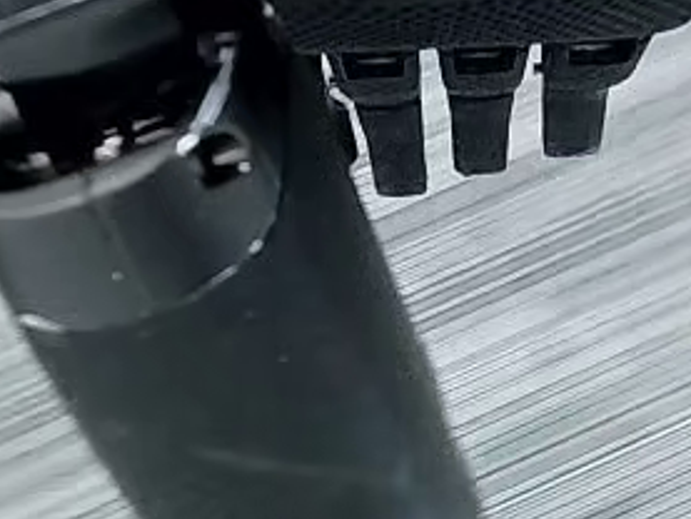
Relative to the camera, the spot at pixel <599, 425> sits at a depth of 0.662 m.
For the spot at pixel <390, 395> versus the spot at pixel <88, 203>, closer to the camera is the spot at pixel <88, 203>.
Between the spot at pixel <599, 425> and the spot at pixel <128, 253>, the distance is 0.662 m.
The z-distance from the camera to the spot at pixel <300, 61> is 0.073 m.
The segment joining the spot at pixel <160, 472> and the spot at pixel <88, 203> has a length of 0.030 m.
